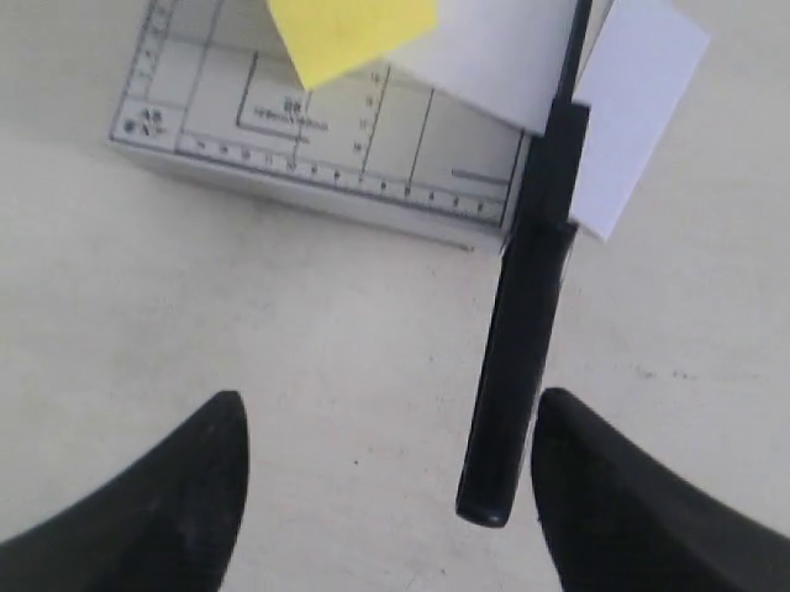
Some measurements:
[request] is the paper seen at <333, 37> on the gripper's right side
A. Yes
B. No
[reply] B
[request] Teleop question: on the wrist feed, do I drive up or down to aim at the paper seen at <333, 37>?
A. down
B. up
[reply] B
[request] In gripper-forward terms, how far away is the paper seen at <333, 37> from the tips?
A. 14.5 cm
B. 6.6 cm
C. 31.8 cm
[reply] A
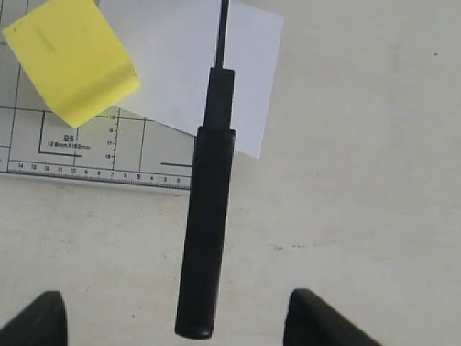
[request] is the paper seen at <76, 63> on the gripper's right side
A. Yes
B. No
[reply] B
[request] Teleop question: on the wrist feed, do I drive up or down to aim at the paper seen at <76, 63>?
A. down
B. up
[reply] B
[request] In gripper-forward terms, how far away is the paper seen at <76, 63> from the tips?
A. 12.0 cm
B. 19.7 cm
C. 7.3 cm
D. 32.4 cm
[reply] B
